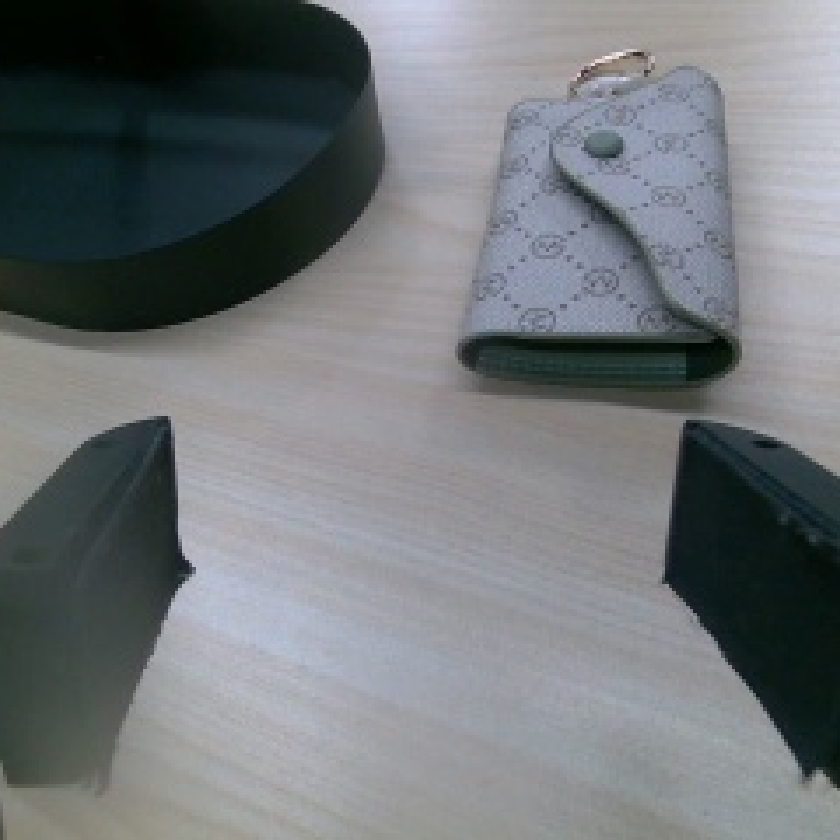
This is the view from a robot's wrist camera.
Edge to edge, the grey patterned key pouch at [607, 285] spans 0.059 m.
